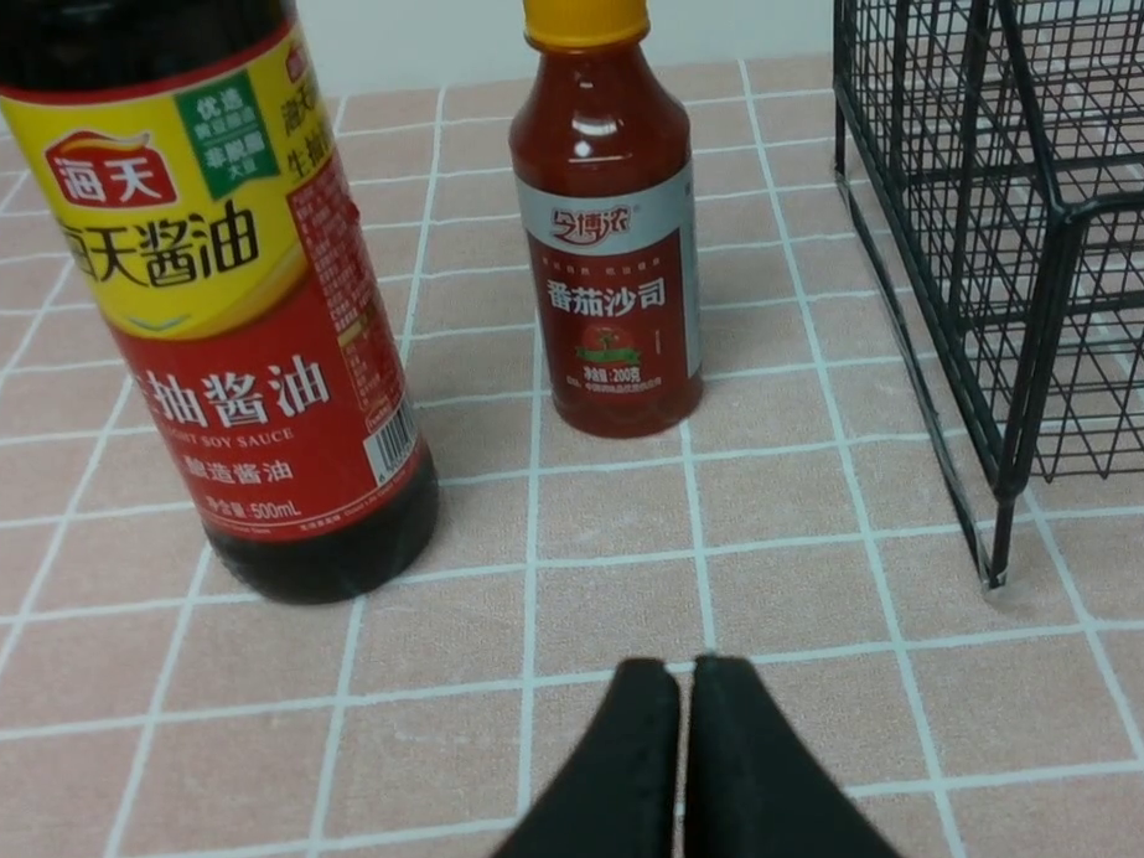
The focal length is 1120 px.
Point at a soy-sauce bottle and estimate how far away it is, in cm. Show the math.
Pixel: (222, 322)
Endpoints: (105, 322), (352, 200)
Span in the image = sqrt((352 - 105)**2 + (322 - 200)**2) = 275 px
Physical span ~ 5.9 cm
Depth = focal length * physical span / span in the image = 1120 * 5.9 / 275 = 24.0 cm
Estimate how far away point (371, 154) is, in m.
0.51
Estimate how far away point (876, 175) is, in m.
0.41
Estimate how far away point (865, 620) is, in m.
0.29
